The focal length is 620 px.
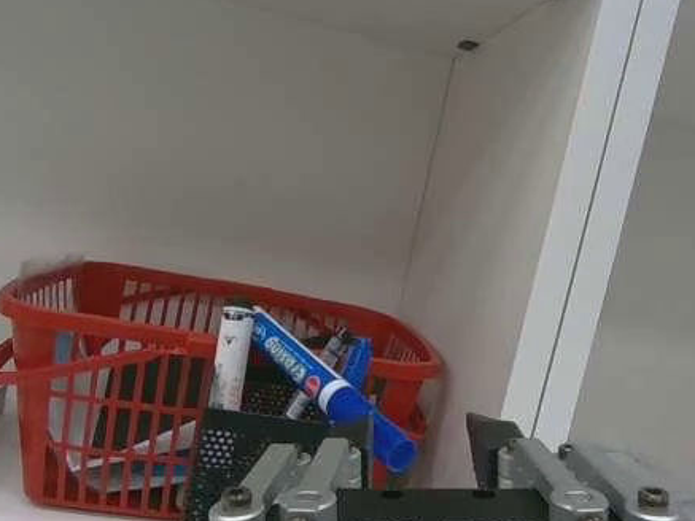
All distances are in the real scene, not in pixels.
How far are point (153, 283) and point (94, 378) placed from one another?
169 millimetres

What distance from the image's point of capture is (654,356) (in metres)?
0.567

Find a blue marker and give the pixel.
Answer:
[333,388]

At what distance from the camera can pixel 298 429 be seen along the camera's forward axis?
0.826 ft

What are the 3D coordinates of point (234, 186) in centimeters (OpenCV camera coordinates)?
(-8.7, -5.7, 49.5)

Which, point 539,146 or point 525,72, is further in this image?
point 525,72

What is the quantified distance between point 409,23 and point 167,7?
179mm

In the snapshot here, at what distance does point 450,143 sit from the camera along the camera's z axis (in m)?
0.468

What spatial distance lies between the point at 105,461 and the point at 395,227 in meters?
0.281

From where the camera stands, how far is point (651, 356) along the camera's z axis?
1.857 ft

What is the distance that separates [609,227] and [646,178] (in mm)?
300

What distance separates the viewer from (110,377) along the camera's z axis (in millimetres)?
329

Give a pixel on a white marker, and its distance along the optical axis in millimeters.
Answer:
(232,359), 300 millimeters

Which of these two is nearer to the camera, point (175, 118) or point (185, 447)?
point (185, 447)

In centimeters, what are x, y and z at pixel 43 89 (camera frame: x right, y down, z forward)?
(-21.9, -12.3, 47.0)

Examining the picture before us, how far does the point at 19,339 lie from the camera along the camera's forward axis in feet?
1.056

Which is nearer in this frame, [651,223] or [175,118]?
[175,118]

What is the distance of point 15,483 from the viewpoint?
36.4 centimetres

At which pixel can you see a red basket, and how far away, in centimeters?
[131, 369], 32.8 centimeters

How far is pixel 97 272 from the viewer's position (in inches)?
18.32
